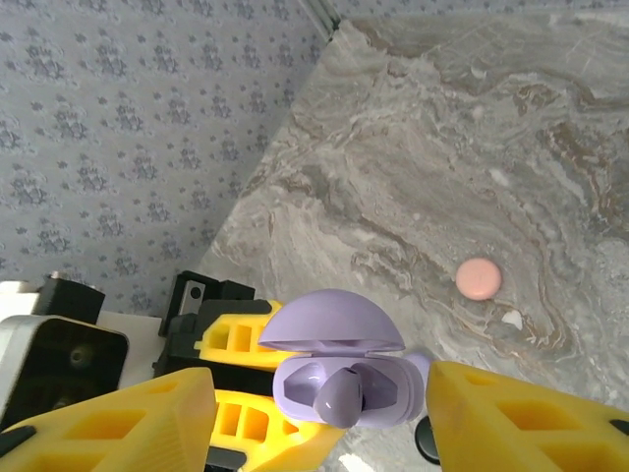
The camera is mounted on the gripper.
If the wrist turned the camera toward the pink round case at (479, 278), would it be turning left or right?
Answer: right
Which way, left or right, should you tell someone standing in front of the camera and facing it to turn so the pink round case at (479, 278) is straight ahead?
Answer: left
